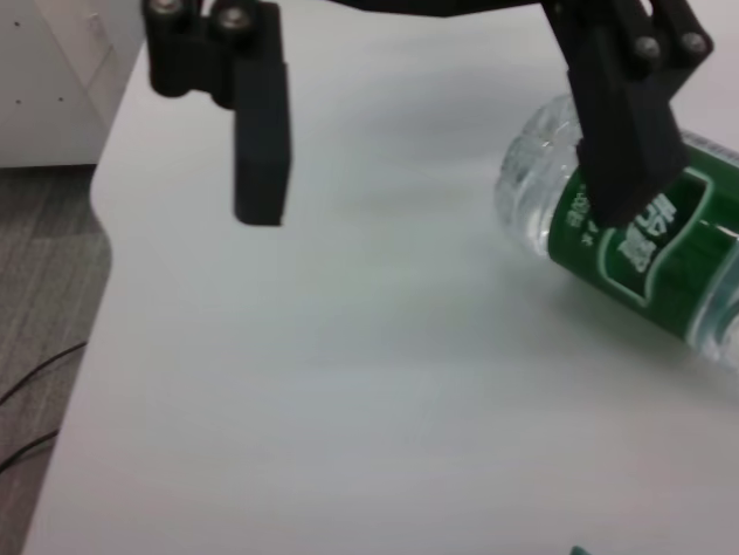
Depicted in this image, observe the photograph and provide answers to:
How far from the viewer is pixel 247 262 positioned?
29.8cm

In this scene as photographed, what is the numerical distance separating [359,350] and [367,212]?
7.1 cm

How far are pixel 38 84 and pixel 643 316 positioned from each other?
1337mm

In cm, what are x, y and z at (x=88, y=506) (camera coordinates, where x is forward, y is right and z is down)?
(24.0, -9.4, 7.6)

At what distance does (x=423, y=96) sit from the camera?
350mm

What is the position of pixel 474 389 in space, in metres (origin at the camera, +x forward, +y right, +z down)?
(0.244, 0.036, 0.039)

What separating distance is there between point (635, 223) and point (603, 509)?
3.40 inches

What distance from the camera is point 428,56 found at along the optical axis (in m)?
0.370

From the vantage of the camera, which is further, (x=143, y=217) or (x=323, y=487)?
(x=143, y=217)

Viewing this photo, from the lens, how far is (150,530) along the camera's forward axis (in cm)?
23.1

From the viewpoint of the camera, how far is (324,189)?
319 millimetres

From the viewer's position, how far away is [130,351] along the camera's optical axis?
0.912 ft

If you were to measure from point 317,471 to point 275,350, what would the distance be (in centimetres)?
5.3

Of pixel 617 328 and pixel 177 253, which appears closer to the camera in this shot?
pixel 617 328

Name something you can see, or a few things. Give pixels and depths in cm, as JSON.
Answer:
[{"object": "green label", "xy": [646, 244], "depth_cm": 21.2}]

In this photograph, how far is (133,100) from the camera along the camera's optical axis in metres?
0.386

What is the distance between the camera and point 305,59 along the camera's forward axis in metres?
0.386
